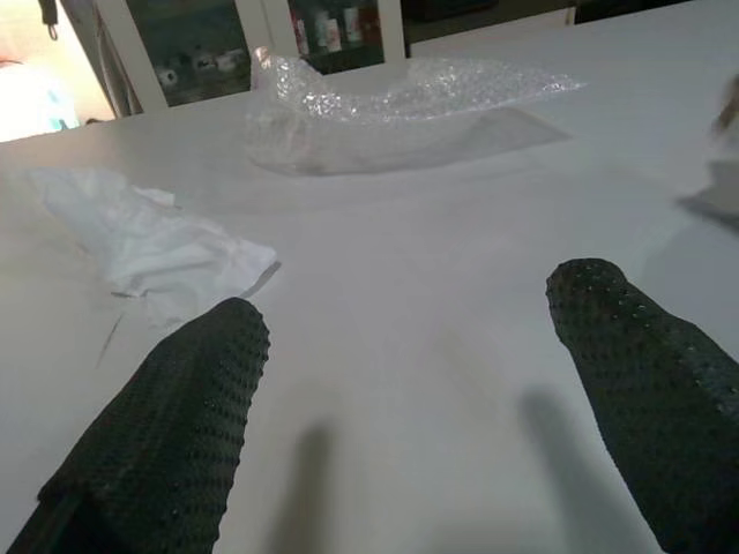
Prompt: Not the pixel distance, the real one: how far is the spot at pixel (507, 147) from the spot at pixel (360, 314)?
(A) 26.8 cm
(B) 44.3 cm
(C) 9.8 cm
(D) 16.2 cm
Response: (D)

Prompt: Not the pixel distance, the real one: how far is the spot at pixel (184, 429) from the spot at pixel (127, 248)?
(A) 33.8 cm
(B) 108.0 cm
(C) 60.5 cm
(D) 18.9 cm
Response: (D)

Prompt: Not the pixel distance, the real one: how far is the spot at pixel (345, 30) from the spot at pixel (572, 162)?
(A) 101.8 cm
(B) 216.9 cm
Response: (A)

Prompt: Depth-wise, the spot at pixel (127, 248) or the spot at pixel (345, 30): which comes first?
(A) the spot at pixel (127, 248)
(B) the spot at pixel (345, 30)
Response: (A)

